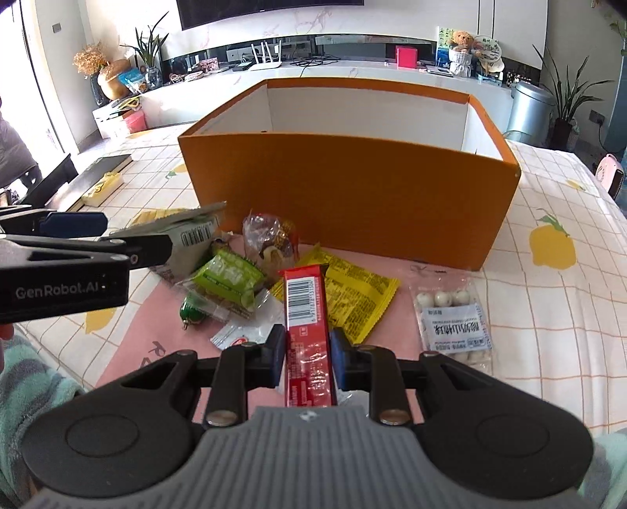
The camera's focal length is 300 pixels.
[request] How far is the yellow packet located at (360, 296) from me, looking through this camera (cm)? Number only.
[reply] 23.1
[request] What width must the gripper clear to close on the green packet located at (227, 276) (cm)? Number only.
[reply] 4.3
[request] How far off is the box located at (373, 166) from the yellow packet located at (360, 296) (cm)? Number only.
[reply] 10.1
